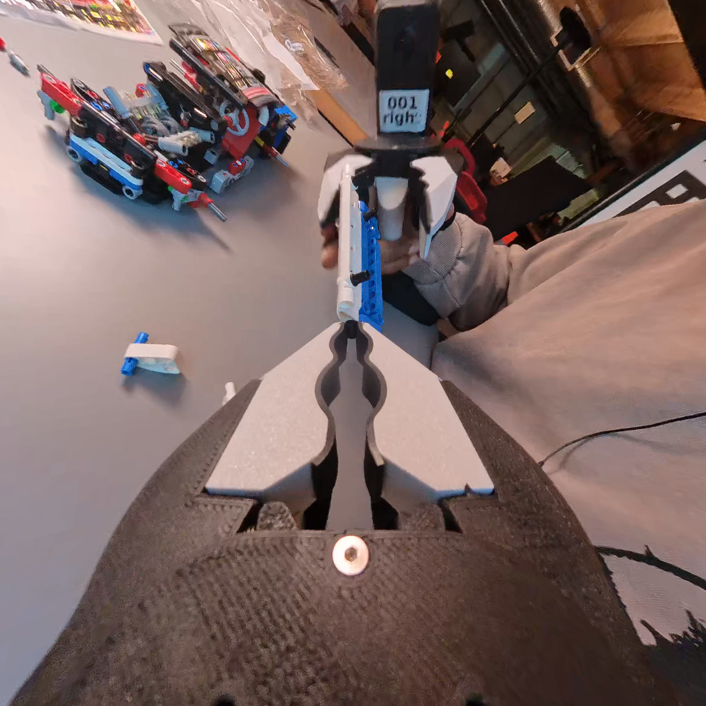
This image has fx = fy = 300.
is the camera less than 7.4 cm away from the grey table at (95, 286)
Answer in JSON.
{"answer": false}
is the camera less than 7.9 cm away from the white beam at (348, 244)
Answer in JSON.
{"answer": false}
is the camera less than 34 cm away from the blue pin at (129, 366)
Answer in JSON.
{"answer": true}
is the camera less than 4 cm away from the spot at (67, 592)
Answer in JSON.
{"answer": false}
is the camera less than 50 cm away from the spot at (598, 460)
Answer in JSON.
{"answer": true}
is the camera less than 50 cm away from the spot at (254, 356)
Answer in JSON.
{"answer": true}
